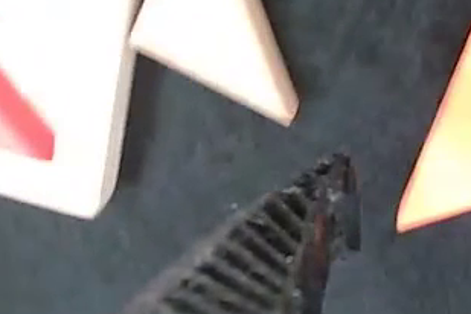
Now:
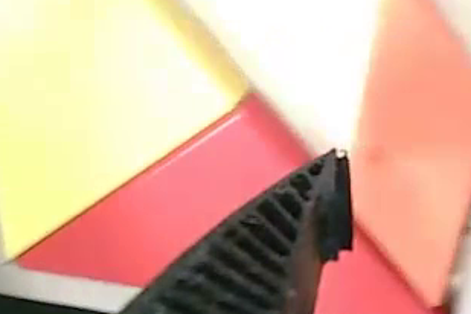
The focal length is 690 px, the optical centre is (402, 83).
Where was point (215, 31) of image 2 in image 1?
out of view
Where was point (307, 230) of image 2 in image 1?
on the gripper
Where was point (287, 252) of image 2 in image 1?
on the gripper
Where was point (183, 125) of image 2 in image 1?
out of view
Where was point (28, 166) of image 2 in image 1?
out of view
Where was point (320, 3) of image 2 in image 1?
out of view
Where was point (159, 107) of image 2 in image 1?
out of view
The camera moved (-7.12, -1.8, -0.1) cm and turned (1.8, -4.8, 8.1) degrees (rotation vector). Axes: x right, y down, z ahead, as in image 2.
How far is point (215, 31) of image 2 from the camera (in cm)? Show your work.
In image 1: out of view, so can't triangulate
Depth by eye ≈ 12.9 cm
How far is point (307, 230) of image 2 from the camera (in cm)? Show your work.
In image 1: it moves with the camera, so can't triangulate
Depth by eye ≈ 10.9 cm
